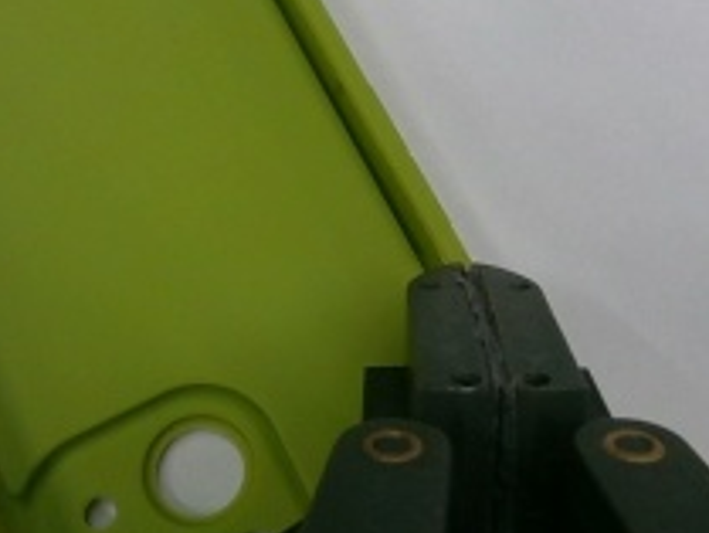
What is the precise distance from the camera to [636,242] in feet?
0.417

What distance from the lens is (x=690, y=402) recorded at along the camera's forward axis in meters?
0.120

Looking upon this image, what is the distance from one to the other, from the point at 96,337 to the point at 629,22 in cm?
11.2

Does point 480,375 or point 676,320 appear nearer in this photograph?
point 480,375

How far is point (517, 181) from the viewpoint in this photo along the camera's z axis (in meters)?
0.128

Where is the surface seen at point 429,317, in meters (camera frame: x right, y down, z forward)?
(0.009, 0.006, 0.087)

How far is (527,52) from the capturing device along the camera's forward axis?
13.6 centimetres

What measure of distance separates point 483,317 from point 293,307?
0.094ft

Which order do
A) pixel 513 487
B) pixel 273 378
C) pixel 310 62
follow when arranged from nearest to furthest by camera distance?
pixel 513 487 → pixel 273 378 → pixel 310 62

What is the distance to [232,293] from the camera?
0.335 feet

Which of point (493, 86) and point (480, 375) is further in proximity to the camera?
point (493, 86)

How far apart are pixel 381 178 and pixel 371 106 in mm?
11

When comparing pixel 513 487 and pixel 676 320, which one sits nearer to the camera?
pixel 513 487

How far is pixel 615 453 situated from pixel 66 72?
91 millimetres

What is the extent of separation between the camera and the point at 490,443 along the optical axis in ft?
0.241

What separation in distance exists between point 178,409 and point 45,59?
0.178ft

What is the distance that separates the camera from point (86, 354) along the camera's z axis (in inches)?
3.85

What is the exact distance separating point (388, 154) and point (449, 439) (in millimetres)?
50

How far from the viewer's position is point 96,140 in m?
0.107

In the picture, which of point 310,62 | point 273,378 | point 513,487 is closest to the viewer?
point 513,487

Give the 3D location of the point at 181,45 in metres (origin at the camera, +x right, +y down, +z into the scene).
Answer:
(-0.026, -0.034, 0.115)

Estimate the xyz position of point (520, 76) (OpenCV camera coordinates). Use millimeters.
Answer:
(31, -35, 134)

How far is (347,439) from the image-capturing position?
7.0 centimetres
